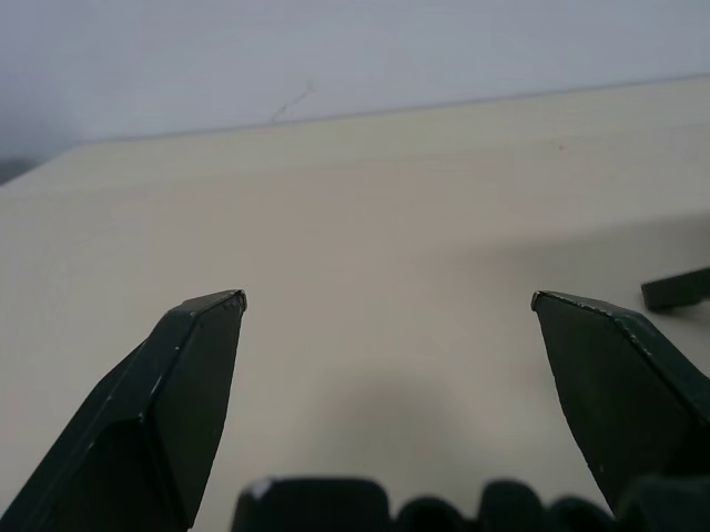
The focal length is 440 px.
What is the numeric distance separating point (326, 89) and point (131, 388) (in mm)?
589

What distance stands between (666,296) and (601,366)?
0.153m

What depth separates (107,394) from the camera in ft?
0.203

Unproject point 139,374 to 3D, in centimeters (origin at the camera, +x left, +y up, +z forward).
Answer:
(3.2, -1.6, 6.4)

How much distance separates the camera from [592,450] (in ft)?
0.258

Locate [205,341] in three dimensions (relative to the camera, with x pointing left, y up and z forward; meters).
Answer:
(0.026, -0.014, 0.077)

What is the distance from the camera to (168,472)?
0.064 meters

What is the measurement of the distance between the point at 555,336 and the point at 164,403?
78 millimetres

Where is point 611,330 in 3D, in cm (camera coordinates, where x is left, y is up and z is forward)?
(-4.5, -1.2, 7.5)

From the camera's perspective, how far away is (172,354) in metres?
0.067

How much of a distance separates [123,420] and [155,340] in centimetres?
1.5

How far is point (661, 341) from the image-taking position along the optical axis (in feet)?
0.230

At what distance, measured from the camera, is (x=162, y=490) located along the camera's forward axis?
0.209ft

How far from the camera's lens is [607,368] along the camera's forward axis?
0.248 feet

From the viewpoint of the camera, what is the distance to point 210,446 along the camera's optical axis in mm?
77

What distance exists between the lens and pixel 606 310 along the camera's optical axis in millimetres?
79
